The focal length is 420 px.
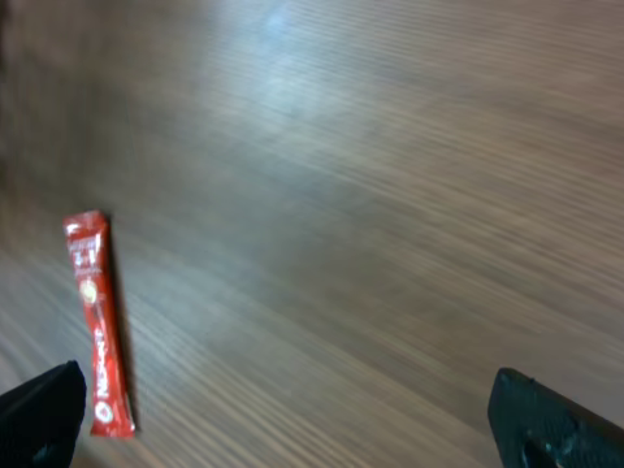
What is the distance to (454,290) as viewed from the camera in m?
0.194

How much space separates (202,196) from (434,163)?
13.1 centimetres

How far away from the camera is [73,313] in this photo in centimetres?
29.8

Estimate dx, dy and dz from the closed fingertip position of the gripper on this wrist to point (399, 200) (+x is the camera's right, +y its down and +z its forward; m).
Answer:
(0.047, -0.050, 0.106)

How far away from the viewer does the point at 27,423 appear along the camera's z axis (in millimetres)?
72

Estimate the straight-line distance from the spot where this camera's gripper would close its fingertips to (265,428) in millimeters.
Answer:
164

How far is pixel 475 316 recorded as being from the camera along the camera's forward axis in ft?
0.628

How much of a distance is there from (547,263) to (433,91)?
0.289ft

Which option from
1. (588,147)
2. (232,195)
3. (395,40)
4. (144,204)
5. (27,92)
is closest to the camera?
(588,147)

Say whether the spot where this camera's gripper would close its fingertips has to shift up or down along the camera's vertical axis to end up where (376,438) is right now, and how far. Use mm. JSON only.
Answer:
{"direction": "down", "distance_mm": 68}

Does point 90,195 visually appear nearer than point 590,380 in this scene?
No

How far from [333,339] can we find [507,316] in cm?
8.2

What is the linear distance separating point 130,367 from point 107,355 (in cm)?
1.7

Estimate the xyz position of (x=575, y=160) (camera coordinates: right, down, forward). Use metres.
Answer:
(0.104, -0.029, 0.173)

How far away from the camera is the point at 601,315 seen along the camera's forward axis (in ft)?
0.567

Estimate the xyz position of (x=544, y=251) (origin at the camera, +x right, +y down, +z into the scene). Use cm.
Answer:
(9.5, 0.7, 17.9)

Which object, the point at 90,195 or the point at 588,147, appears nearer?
the point at 588,147

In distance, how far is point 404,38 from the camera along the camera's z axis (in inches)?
7.66

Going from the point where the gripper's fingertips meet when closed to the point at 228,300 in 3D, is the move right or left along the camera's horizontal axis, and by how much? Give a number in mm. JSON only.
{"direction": "left", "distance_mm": 43}

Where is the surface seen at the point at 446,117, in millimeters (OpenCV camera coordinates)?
(59, -52, 190)

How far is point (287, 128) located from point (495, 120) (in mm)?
98

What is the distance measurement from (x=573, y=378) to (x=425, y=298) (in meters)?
0.066

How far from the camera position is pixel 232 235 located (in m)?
0.239

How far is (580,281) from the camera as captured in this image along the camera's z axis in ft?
0.574

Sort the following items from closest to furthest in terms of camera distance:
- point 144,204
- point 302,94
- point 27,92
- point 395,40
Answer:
1. point 395,40
2. point 302,94
3. point 144,204
4. point 27,92

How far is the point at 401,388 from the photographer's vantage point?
0.678 ft

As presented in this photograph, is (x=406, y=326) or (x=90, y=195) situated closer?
(x=406, y=326)
